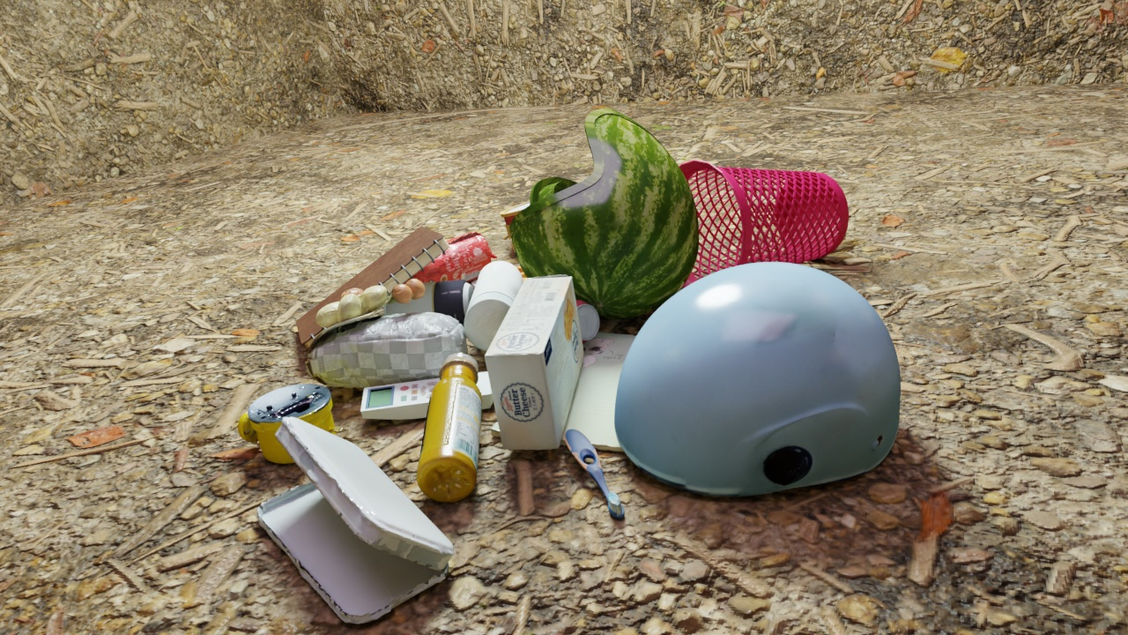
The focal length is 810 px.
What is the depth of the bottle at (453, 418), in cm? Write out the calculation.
Endpoints: (457, 353), (444, 502)
Actual span ≈ 14.5 cm
Apparent span = √((457 - 444)² + (502 - 353)²) = 150 px
Depth = focal length × actual span / apparent span = 810 × 14.5 / 150 = 78.3 cm
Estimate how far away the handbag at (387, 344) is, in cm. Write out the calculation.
Endpoints: (307, 362), (466, 338)
Actual span ≈ 18.7 cm
Apparent span = √((466 - 307)² + (362 - 338)²) = 161 px
Depth = focal length × actual span / apparent span = 810 × 18.7 / 161 = 94.1 cm
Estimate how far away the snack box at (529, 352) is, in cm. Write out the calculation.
Endpoints: (527, 278), (552, 449)
Actual span ≈ 17.9 cm
Apparent span = √((552 - 527)² + (449 - 278)²) = 173 px
Depth = focal length × actual span / apparent span = 810 × 17.9 / 173 = 83.8 cm
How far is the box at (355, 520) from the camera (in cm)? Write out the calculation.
Endpoints: (282, 420), (439, 582)
Actual span ≈ 18.8 cm
Apparent span = √((439 - 282)² + (582 - 420)²) = 226 px
Depth = focal length × actual span / apparent span = 810 × 18.8 / 226 = 67.4 cm
